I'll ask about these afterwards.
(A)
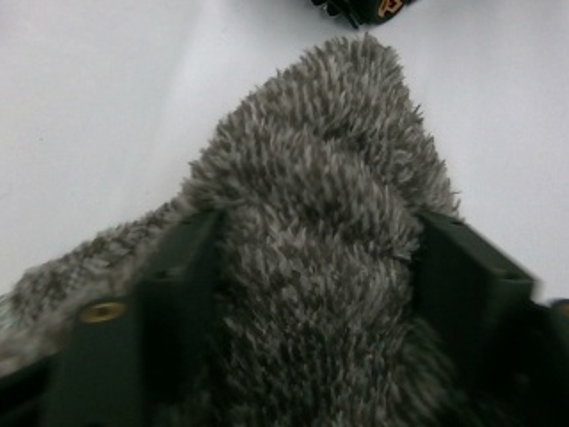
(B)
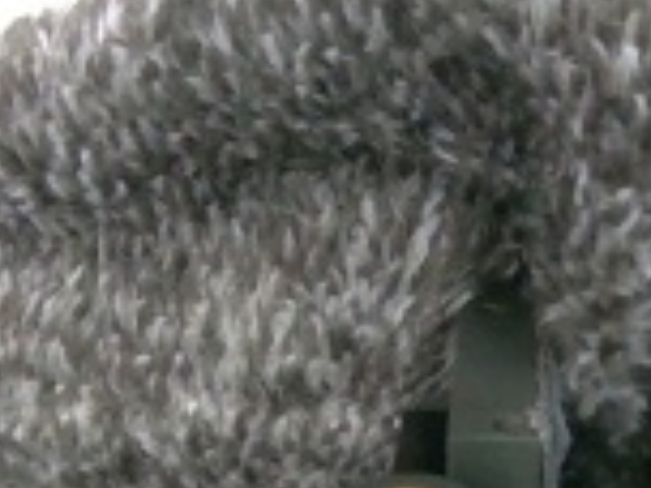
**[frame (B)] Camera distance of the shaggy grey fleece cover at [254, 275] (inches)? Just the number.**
4.5

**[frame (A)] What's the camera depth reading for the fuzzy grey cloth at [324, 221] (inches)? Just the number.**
3.8

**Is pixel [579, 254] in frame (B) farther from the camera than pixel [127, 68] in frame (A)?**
nope

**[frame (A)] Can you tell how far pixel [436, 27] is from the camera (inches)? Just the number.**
5.8

